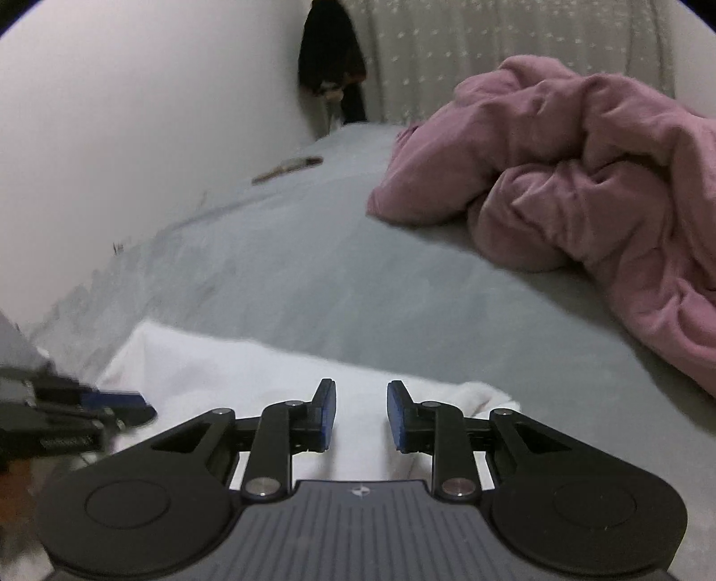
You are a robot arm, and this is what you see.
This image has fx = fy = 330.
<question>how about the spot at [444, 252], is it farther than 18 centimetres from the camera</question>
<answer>yes</answer>
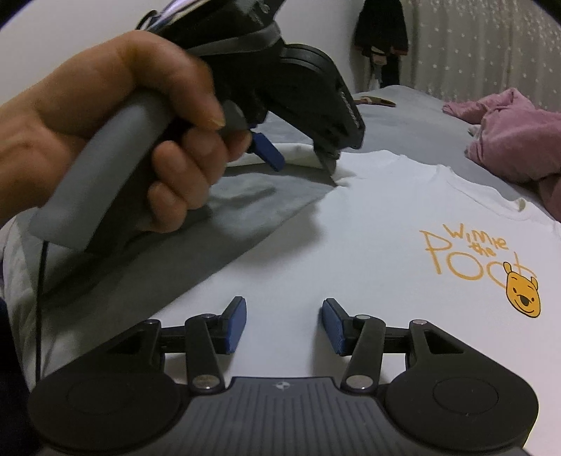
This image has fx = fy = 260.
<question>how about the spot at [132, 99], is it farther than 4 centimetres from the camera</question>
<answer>yes</answer>
